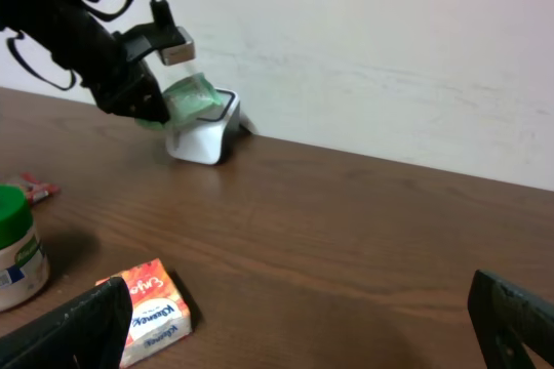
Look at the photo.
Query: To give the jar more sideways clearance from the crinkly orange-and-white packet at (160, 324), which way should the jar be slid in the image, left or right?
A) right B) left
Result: B
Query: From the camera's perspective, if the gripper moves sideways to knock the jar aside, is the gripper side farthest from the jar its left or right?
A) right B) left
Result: A
